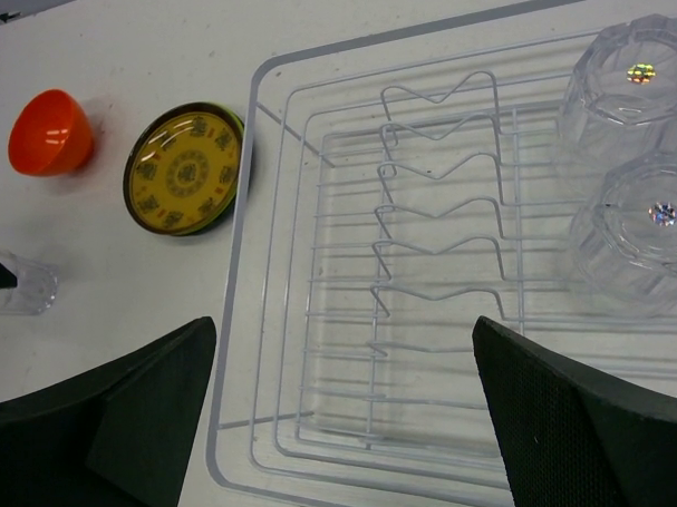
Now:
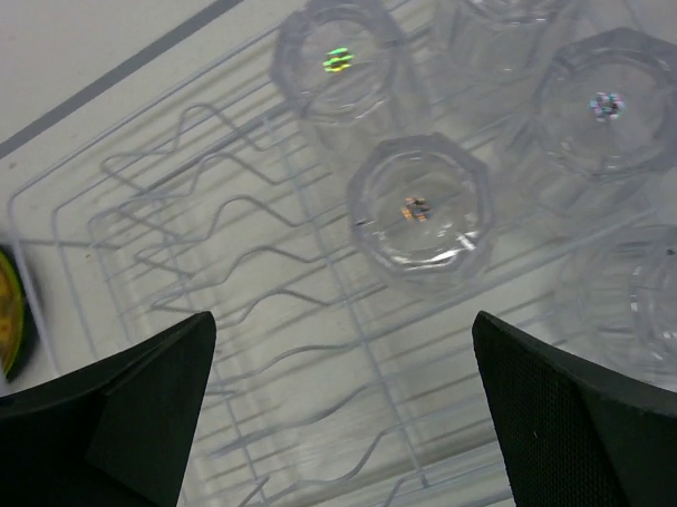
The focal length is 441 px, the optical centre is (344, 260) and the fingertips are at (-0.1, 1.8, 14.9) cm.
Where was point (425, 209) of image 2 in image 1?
[670, 216]
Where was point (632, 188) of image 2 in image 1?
out of view
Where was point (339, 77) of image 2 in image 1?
[636, 87]
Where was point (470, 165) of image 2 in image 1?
out of view
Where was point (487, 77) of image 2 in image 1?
out of view
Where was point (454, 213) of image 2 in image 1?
out of view
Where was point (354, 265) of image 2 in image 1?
[535, 261]
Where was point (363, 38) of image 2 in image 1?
[671, 62]
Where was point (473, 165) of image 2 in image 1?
out of view
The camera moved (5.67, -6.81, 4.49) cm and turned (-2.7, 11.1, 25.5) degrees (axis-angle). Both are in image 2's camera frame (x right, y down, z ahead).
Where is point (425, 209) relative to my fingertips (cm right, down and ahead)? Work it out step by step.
Same point in image 1: (670, 216)
Lens distortion: small
Corrected for the turn = (670, 216) rotated by (2.7, -11.1, -25.5) degrees = (510, 95)
Disparity in y = 95 - 209 = -114 px
Pixels from centre = 95 - 260 = -165 px
Depth = (focal length · move down - pixels from centre · move ahead) / disparity = (441 · (-6.81) - (-165) · 4.49) / (-114) = (-3003.21 - (-740.85)) / (-114) = -2262.36 / (-114) = 19.8 cm
Right of the camera = (x - centre x) · depth / focal length = (425 - 344) · 19.8 / 441 = 3.6 cm
Down from the camera = (y - centre y) · depth / focal length = (209 - 260) · 19.8 / 441 = -2.3 cm
Offset = (right, down, depth) - fingertips = (3.6, -2.3, 19.8) - (-0.1, 1.8, 14.9) = (3.7, -4.1, 4.9) cm
Would closing now pinch that exact spot? no
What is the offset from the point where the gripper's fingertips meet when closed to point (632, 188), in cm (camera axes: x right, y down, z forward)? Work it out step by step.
Same point in image 1: out of view, so can't triangulate
Depth by eye ≈ 18.8 cm
Right of the camera ≈ 12.5 cm
Down from the camera ≈ -3.1 cm
Offset = (right, down, depth) - fingertips = (12.5, -3.1, 18.8) - (-0.1, 1.8, 14.9) = (12.6, -4.9, 3.9) cm
Would closing now pinch that exact spot? no
